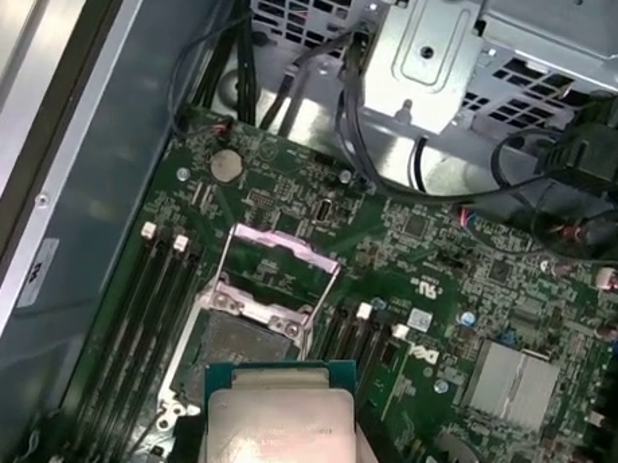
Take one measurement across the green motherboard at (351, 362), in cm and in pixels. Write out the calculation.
Real size: about 30.1 cm
Edge pixels: (111, 278), (579, 442)
Size in the image = sqrt((579 - 111)^2 + (442 - 278)^2) = 496 px
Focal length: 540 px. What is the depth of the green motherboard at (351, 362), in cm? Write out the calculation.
Distance = focal length * real size / size in the image = 540 * 30.1 / 496 = 32.8 cm
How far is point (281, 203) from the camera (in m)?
0.332
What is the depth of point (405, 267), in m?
0.328
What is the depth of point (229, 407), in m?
0.152
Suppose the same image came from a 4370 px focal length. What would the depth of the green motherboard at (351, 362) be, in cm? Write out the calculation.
Distance = focal length * real size / size in the image = 4370 * 30.1 / 496 = 265.2 cm
